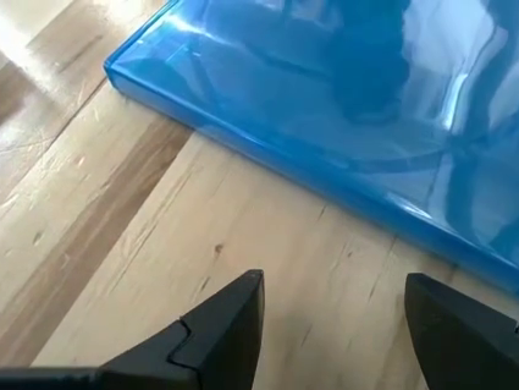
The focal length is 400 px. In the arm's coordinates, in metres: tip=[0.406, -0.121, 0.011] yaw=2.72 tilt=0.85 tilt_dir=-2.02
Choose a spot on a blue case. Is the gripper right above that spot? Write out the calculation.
Blue case: at (454, 111)
Spot straight below the gripper: (343, 294)
Gap right in the image ≈ 0.037 m
Gap up in the image ≈ 0.055 m
Image right, in the arm's axes = (cos(yaw), sin(yaw)) = (cos(2.72), sin(2.72)) = (-0.912, 0.409)
Image up, in the arm's axes = (-sin(yaw), cos(yaw)) = (-0.409, -0.912)
Move = gap right · image right + gap up · image up = 0.037 · (-0.912, 0.409) + 0.055 · (-0.409, -0.912) = (-0.056, -0.035) m
Goal = tip + move = (0.406, -0.121) + (-0.056, -0.035) = (0.350, -0.156) m
Length of the move = √((-0.056)² + (-0.035)²) = 0.066 m
Lined up (within 0.02 m)? 0.066 ≥ 0.02, so no
